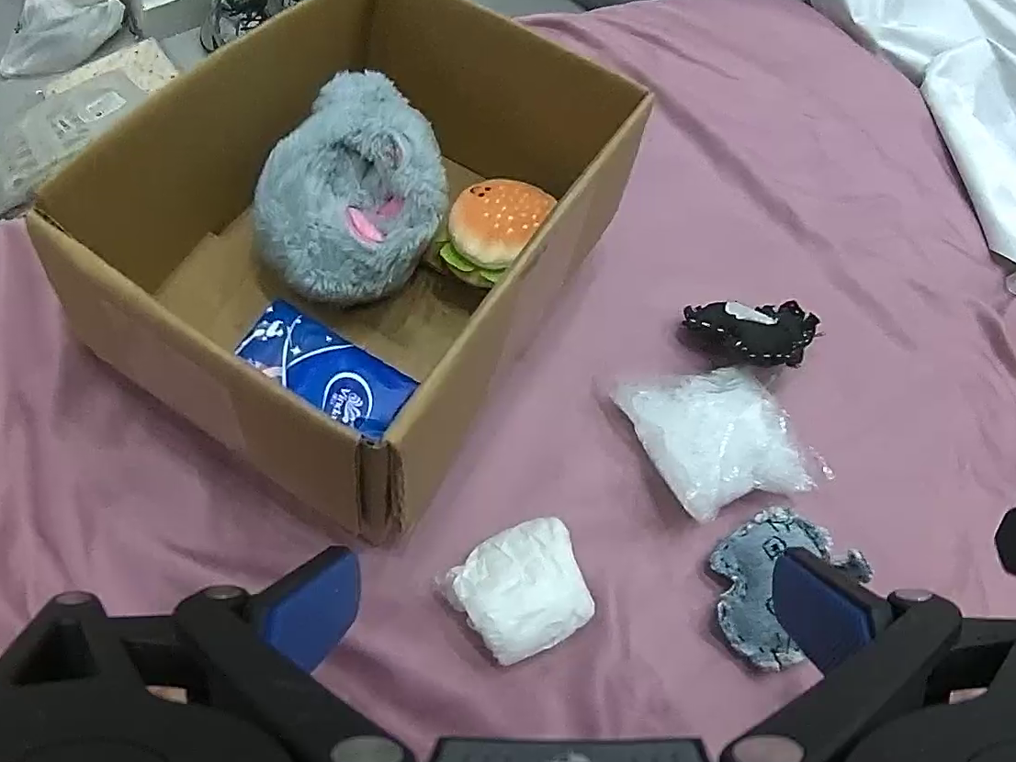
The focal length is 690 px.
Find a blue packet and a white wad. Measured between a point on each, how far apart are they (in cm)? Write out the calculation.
Blue packet: at (328, 381), depth: about 23.4 cm
White wad: at (525, 588), depth: about 22.2 cm
Gap in the image plane: about 10.0 cm
Depth gap = 23.4 - 22.2 = 1.2 cm
Straight-line distance = sqrt(gap in the image plane^2 + depth gap^2) = sqrt(10.0^2 + 1.2^2) = 10.1 cm
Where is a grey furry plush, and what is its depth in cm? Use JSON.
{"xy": [351, 202], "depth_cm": 24.4}
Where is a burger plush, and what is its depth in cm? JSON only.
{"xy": [493, 229], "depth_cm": 27.3}
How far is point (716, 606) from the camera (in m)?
0.254
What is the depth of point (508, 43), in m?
0.272
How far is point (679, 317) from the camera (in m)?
0.326
